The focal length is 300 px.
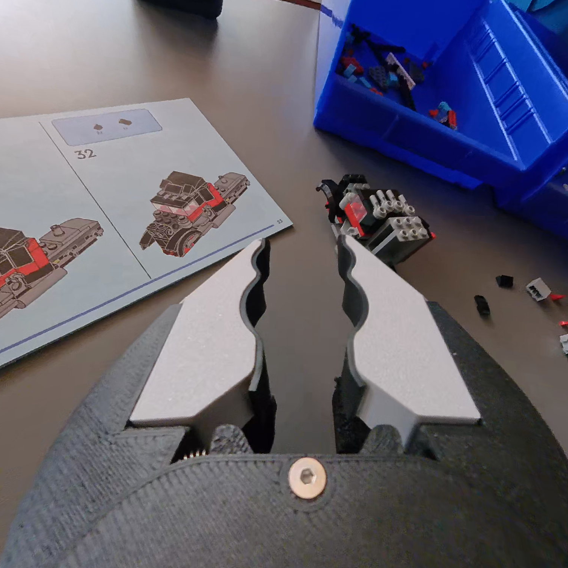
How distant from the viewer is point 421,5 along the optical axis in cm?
37.4

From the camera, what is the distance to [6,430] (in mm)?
121

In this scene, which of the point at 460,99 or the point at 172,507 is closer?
the point at 172,507

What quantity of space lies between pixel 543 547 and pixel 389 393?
0.102ft

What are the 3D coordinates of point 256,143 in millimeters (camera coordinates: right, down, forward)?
(-19, -109, 232)

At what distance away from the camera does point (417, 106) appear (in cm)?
35.1

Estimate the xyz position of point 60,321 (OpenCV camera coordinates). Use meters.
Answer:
(-0.095, 0.016, 0.140)

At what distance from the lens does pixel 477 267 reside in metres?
0.257

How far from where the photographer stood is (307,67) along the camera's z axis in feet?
1.015

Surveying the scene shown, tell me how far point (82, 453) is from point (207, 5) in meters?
0.358

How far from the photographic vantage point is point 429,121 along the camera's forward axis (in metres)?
0.233

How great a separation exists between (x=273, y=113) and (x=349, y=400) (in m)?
0.251

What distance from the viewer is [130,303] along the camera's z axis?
0.501 ft

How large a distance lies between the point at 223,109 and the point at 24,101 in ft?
0.390

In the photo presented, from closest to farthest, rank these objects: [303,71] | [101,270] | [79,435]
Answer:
[79,435] → [101,270] → [303,71]

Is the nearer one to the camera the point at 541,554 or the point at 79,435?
the point at 541,554

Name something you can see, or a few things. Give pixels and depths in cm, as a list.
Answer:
- partly built lego model (375, 216): 17.1 cm
- open instruction booklet (108, 209): 17.0 cm
- brown tabletop (62, 40): 21.2 cm

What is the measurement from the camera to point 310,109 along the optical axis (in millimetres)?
277
